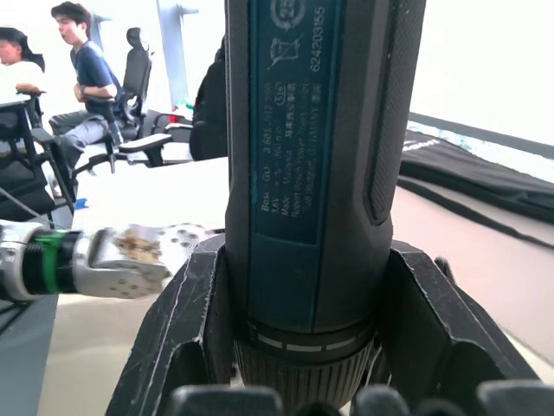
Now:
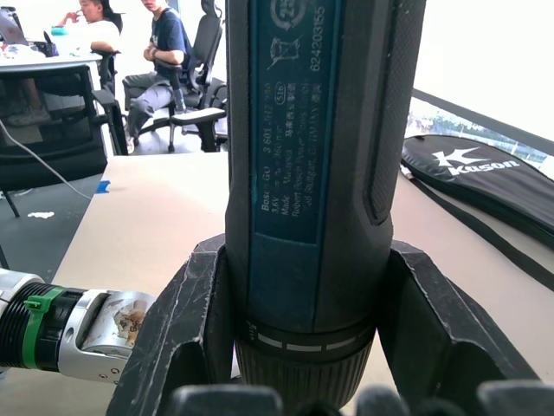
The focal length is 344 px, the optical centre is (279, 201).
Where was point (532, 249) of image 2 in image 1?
[459, 198]
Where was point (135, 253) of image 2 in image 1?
hidden
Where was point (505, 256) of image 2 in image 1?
[441, 206]
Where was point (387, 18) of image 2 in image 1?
on the gripper
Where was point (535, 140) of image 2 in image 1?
[446, 124]
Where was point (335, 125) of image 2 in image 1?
on the gripper
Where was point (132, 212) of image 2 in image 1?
[118, 219]
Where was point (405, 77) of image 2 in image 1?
on the gripper
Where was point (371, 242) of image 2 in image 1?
on the gripper
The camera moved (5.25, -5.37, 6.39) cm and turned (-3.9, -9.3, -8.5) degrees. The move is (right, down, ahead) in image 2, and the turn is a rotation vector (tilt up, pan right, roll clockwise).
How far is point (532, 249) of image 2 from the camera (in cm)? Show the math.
Match in image 1: (459, 198)
Lens distortion: small
Without the rotation = (459, 198) rotated by (3.9, 9.3, 8.5) degrees = (537, 207)
Disparity in y = 207 - 249 = -42 px
Pixels from centre = 207 - 201 = 6 px
Depth = (focal length * move down - pixels from centre * move ahead) / disparity = (344 * (-5.37) - 6 * 6.39) / (-42) = (-1847.28 - 38.34) / (-42) = -1885.62 / (-42) = 44.9 cm
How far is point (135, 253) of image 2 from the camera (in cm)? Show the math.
Match in image 1: hidden, so can't triangulate
Estimated depth ≈ 40.3 cm
